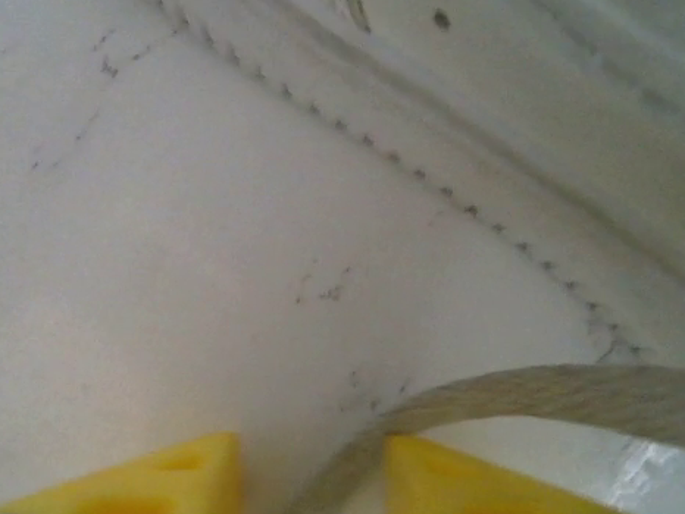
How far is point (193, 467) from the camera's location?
7.8 centimetres

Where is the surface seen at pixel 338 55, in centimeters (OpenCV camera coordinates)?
(-0.1, -2.4, 6.9)

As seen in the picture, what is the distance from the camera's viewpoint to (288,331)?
0.092m

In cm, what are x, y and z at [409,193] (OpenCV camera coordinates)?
(1.1, -1.0, 9.4)

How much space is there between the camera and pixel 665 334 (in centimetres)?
7.7

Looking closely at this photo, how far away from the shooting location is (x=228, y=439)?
0.278ft

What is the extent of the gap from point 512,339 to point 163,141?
65 mm

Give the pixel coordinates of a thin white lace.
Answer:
(547, 395)

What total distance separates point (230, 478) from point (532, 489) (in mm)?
42

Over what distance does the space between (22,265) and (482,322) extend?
0.248 ft

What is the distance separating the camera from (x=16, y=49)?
0.303ft

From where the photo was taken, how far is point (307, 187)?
93 mm

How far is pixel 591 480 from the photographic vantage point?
9.3 centimetres

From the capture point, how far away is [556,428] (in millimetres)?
93

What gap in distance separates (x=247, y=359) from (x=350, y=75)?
0.153ft
